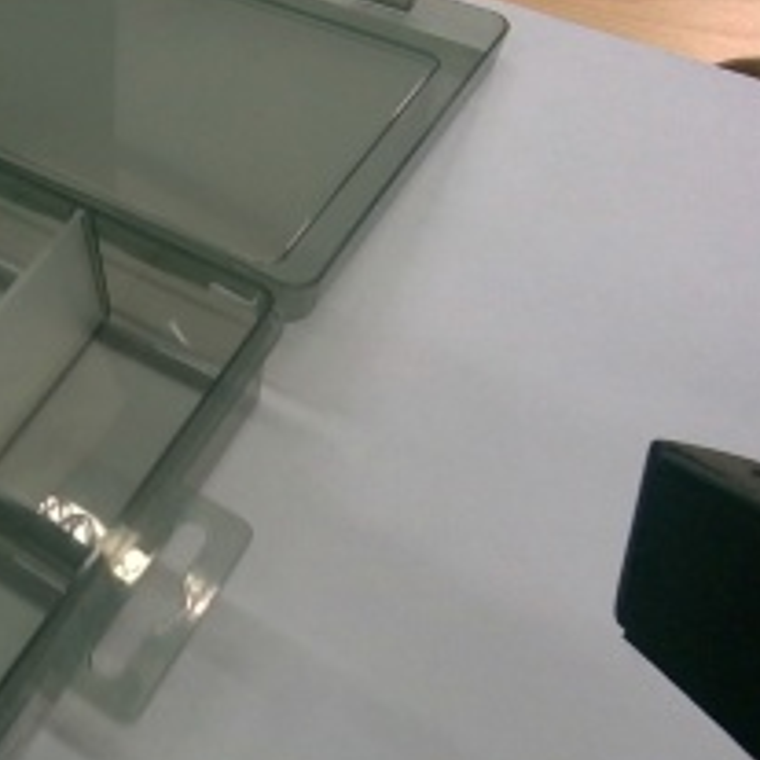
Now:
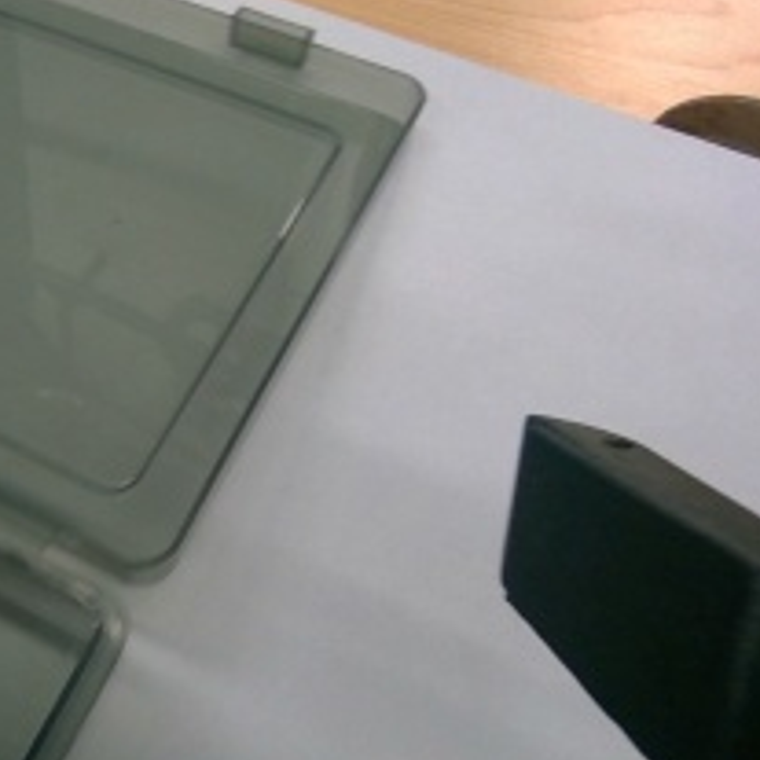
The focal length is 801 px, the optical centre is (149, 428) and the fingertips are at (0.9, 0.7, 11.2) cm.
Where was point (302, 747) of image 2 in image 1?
[400, 470]
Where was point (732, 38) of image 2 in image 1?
out of view
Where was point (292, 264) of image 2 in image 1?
[399, 139]
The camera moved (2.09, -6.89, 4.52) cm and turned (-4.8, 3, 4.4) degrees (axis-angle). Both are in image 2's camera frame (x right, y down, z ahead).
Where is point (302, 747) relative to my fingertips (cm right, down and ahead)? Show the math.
In image 1: (400, 470)
Lens distortion: small
Without the rotation = (400, 470) rotated by (4.8, -3, -4.4) degrees = (355, 385)
Parallax in y = 385 − 747 = -362 px
Pixels from centre = 385 − 428 = -43 px
Depth = (focal length × move down − pixels from centre × move ahead) ÷ parallax = (801 × (-6.89) − (-43) × 4.52) ÷ (-362) = (-5518.89 − (-194.36)) ÷ (-362) = -5324.53 ÷ (-362) = 14.7 cm
Right of the camera = (x − centre x) × depth ÷ focal length = (302 − 149) × 14.7 ÷ 801 = 2.8 cm
Down from the camera = (y − centre y) × depth ÷ focal length = (747 − 428) × 14.7 ÷ 801 = 5.9 cm
From the fingertips = (right, down, depth) − fingertips = (2.8, 5.9, 14.7) − (0.9, 0.7, 11.2) = (1.9, 5.2, 3.5) cm
Is that point where the fingertips would close? no
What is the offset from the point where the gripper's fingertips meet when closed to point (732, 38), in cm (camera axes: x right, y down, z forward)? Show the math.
In image 1: out of view, so can't triangulate
Depth by eye ≈ 22.1 cm
Right of the camera ≈ 16.3 cm
Down from the camera ≈ -10.9 cm
From the fingertips = (right, down, depth) − fingertips = (16.3, -10.9, 22.1) − (0.9, 0.7, 11.2) = (15.4, -11.6, 10.9) cm
Is that point where the fingertips would close? no
